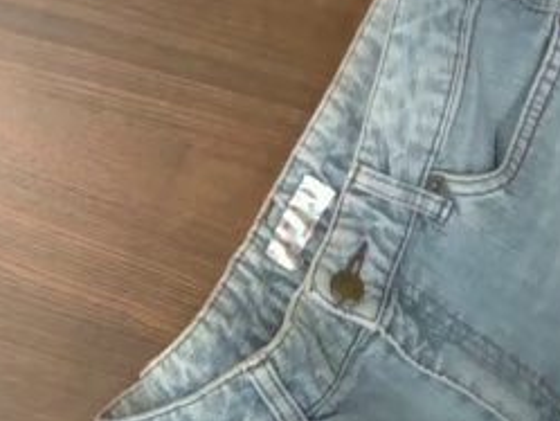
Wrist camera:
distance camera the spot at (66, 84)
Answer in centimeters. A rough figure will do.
Roughly 38 centimeters from the viewpoint.
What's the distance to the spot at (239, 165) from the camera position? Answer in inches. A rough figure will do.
The depth is 15 inches.
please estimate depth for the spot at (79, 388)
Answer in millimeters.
It's 372 millimeters away.
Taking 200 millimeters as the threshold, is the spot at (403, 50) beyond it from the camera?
Yes
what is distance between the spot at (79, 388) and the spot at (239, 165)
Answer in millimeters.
They're about 144 millimeters apart.
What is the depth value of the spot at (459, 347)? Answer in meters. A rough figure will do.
The camera is 0.38 meters from the spot at (459, 347).
